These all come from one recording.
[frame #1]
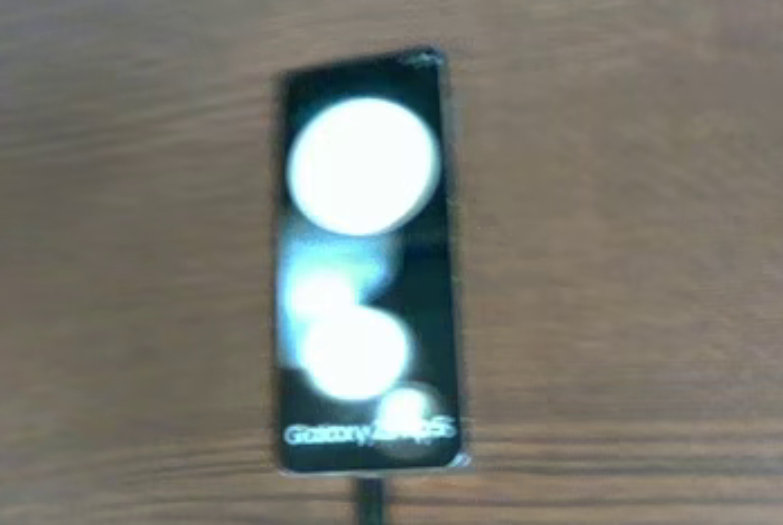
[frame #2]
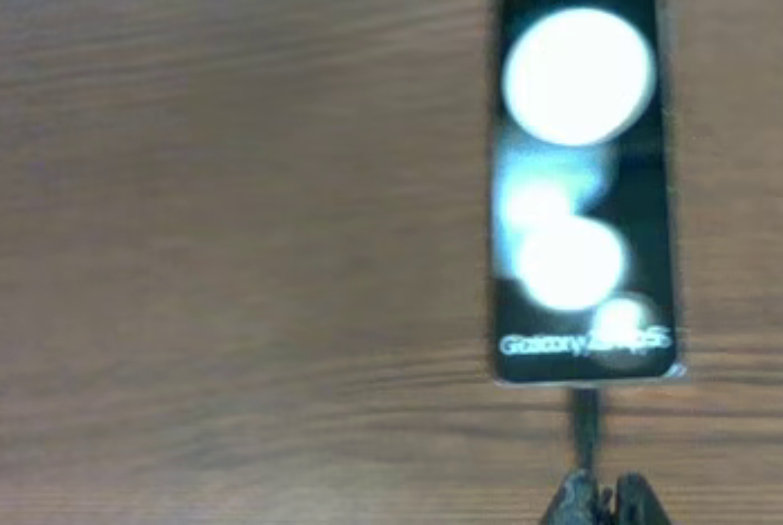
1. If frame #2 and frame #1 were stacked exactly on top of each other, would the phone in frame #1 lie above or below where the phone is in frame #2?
below
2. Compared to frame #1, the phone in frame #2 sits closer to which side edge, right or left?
right
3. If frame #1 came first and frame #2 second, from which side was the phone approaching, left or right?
left
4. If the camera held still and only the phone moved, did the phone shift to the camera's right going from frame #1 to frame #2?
yes
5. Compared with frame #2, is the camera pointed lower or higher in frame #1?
higher
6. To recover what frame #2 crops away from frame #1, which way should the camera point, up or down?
up
